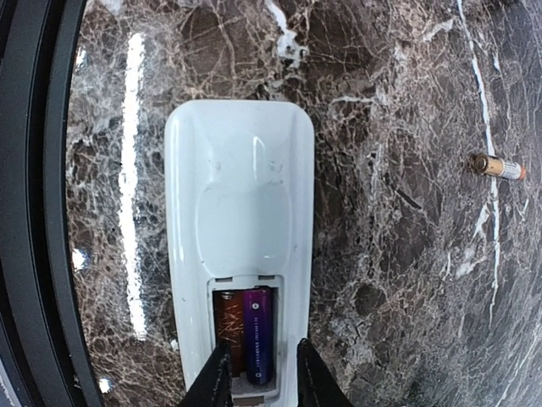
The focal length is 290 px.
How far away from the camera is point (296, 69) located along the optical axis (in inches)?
4.07

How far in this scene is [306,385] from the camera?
0.232 feet

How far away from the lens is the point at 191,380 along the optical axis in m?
0.092

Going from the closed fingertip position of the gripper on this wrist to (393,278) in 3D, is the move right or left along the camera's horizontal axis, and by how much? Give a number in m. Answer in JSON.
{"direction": "right", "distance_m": 0.060}

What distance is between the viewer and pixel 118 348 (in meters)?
0.105

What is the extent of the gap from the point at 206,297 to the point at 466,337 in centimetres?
17.0

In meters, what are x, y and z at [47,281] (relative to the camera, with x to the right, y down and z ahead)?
(-0.091, 0.032, 0.096)

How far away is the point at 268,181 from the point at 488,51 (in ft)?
0.526

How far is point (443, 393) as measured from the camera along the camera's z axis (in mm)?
149

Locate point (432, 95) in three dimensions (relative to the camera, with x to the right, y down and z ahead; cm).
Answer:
(8.1, -5.2, 11.6)

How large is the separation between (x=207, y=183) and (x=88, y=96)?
0.200 ft

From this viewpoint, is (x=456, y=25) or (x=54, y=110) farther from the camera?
(x=456, y=25)

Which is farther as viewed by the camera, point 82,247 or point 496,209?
point 496,209

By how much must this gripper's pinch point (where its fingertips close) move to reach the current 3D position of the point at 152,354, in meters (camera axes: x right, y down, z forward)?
(-0.049, 0.013, 0.014)

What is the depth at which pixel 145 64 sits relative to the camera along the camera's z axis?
0.093 meters

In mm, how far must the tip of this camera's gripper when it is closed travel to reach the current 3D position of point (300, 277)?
30

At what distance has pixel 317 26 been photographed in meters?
0.102

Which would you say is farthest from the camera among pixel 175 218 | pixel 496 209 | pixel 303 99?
pixel 496 209

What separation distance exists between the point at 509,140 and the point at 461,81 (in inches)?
2.13

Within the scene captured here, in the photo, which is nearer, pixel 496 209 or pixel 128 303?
pixel 128 303

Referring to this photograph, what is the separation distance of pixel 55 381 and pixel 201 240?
0.382 feet

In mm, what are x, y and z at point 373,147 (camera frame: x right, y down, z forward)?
(46, -24, 113)

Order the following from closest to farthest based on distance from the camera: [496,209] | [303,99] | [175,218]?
[175,218]
[303,99]
[496,209]

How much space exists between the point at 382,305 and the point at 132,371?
120 mm

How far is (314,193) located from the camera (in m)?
0.111

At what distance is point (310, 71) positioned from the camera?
10.4 cm

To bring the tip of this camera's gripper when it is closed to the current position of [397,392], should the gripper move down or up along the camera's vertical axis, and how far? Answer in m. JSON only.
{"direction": "down", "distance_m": 0.062}
